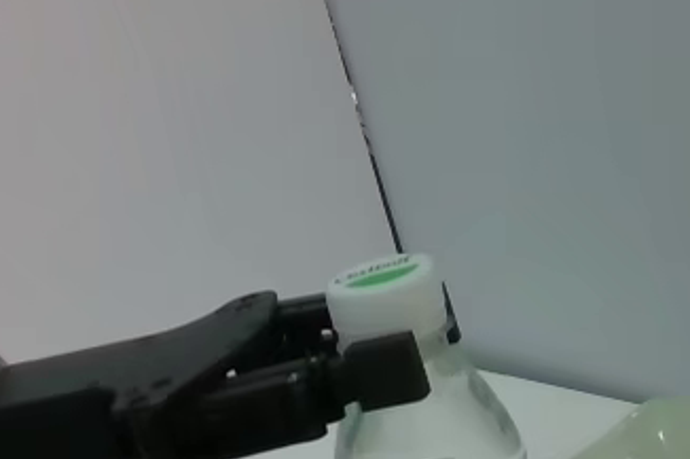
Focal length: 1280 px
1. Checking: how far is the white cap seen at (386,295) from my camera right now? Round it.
about 35 centimetres
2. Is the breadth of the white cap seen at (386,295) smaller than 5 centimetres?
yes
